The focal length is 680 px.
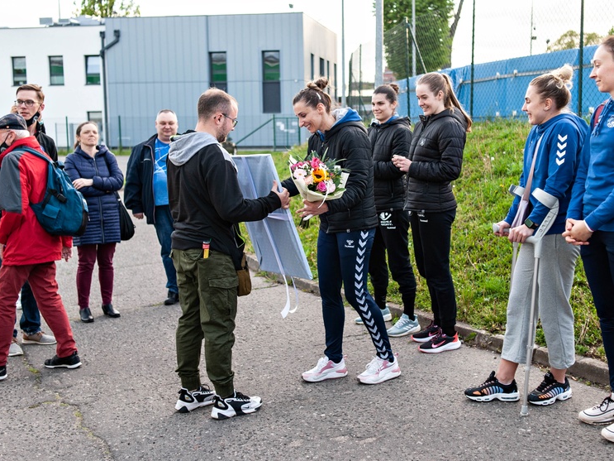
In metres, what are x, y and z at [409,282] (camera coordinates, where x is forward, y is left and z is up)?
(6.30, -0.95, -0.48)

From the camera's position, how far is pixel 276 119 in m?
38.9

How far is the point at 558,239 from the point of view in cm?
438

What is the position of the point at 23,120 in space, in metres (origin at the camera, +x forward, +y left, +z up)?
(5.40, 2.26, 0.87)

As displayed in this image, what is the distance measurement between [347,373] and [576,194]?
7.17 feet

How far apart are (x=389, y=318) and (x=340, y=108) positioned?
7.99 ft

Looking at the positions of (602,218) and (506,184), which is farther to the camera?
(506,184)

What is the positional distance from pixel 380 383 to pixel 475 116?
10.1 meters

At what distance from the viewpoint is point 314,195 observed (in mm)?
4500

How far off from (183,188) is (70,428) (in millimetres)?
1717

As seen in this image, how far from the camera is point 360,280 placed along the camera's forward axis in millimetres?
4865

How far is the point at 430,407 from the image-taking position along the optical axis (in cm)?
460

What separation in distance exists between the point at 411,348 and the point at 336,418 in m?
1.62

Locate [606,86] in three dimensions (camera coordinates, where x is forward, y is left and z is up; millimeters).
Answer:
(3913, -1718, 826)

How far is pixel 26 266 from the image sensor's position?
5286mm

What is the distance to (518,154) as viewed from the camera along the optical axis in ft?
33.0

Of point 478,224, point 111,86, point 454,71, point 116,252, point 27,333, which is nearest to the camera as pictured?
point 27,333

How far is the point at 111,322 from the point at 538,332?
163 inches

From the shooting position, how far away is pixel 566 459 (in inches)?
150

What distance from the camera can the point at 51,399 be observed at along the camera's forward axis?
4.90 metres

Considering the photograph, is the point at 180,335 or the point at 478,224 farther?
the point at 478,224

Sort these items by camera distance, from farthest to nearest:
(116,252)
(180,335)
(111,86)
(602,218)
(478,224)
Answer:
(111,86) → (116,252) → (478,224) → (180,335) → (602,218)

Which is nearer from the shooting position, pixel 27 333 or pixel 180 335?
pixel 180 335
